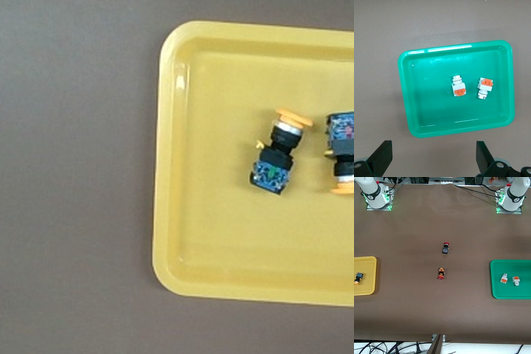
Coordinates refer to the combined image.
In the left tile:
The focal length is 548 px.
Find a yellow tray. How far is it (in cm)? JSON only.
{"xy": [217, 244], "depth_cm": 57.3}
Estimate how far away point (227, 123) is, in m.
0.546
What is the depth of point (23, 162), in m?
0.553
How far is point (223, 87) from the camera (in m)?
0.538
